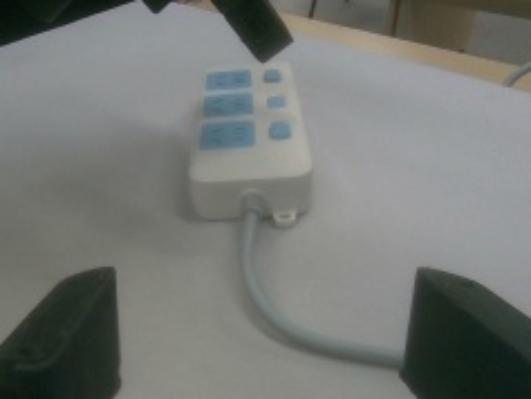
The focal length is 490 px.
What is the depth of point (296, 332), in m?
0.222
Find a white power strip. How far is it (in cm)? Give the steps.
Position in the image: (249, 160)
Edge pixels: (193, 144), (308, 144)
Size in pixels = 308 - 193 = 115 px
Actual size ≈ 6.9 cm
Depth = focal length × actual size / size in pixels = 490 × 6.9 / 115 = 29.4 cm
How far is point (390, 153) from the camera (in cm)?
32.2
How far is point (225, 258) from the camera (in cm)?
26.6
